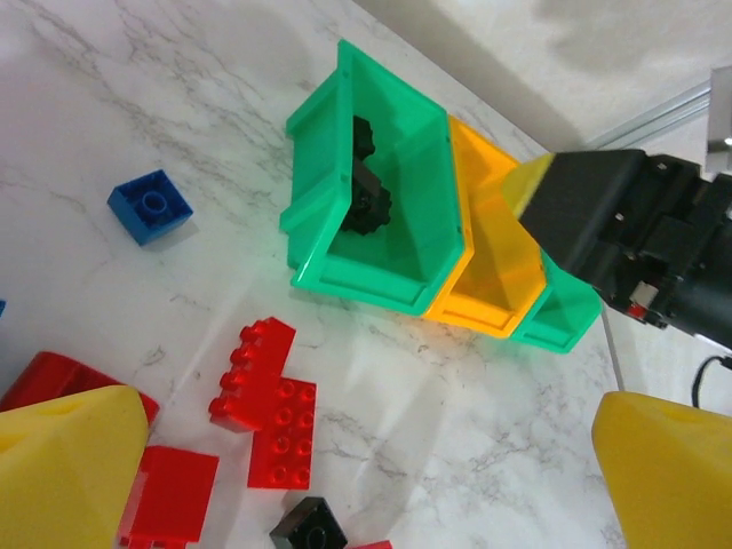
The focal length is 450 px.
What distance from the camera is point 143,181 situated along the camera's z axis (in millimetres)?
253

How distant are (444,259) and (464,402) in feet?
0.485

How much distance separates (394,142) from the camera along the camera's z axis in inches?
16.46

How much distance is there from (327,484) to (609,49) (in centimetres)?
65.3

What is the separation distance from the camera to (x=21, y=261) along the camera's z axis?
0.222 meters

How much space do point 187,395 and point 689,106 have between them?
0.810 meters

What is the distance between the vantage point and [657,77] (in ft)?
2.145

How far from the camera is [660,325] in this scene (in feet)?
0.685

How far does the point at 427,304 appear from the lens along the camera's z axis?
35.7cm

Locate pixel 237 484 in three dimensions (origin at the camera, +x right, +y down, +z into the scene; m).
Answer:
(-0.073, 0.122, 0.256)

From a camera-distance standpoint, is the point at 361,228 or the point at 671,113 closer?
the point at 361,228

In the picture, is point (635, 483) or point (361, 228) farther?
point (361, 228)

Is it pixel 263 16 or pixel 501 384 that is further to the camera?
pixel 501 384

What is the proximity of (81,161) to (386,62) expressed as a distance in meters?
0.362

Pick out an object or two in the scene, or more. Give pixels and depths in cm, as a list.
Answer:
- loose black brick (310,530): 25.3 cm
- red bricks (265,412): 24.8 cm

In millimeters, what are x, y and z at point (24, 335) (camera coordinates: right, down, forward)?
(-163, 30, 213)

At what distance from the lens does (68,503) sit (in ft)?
0.233

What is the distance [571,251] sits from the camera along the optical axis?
0.651 feet
